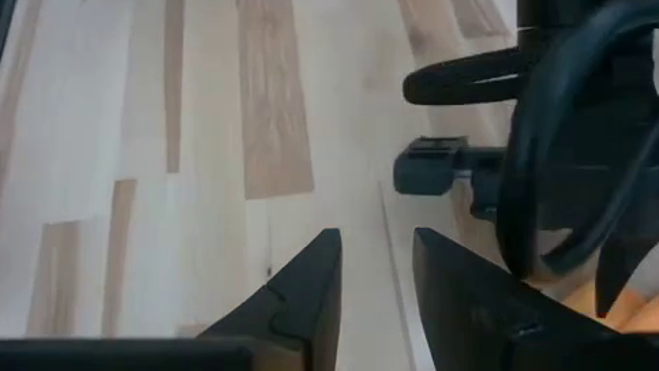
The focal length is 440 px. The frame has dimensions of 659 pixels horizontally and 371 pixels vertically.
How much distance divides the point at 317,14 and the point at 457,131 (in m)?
0.152

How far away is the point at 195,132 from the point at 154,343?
294 mm

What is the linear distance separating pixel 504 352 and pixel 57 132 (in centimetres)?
34.1

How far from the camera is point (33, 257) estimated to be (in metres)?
0.279

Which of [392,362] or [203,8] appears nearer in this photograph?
[392,362]

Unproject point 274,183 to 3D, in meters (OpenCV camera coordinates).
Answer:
(-0.036, -0.002, 0.298)

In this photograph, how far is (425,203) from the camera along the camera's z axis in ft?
0.952

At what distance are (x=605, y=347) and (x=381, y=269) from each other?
23.3 cm

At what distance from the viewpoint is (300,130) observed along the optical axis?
1.032ft

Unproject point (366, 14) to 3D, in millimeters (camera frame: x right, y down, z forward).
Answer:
(31, -141, 359)

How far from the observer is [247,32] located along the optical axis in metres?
0.353

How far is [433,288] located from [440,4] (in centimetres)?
33.1

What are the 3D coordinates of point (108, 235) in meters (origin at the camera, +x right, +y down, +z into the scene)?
(-0.141, 0.031, 0.284)

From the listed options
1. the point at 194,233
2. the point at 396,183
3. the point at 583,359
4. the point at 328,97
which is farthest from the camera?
the point at 328,97

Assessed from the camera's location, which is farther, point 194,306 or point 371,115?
point 371,115

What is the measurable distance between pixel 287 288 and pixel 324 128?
248mm

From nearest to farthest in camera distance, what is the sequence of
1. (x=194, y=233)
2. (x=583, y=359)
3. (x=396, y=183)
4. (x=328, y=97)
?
(x=583, y=359)
(x=396, y=183)
(x=194, y=233)
(x=328, y=97)

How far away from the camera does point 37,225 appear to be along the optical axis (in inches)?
11.31

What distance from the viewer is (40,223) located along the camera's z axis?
11.34 inches

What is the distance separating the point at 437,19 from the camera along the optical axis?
14.03 inches

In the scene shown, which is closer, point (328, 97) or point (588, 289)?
point (588, 289)

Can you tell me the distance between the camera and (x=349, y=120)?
1.042 ft

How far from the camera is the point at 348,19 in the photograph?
35.8cm
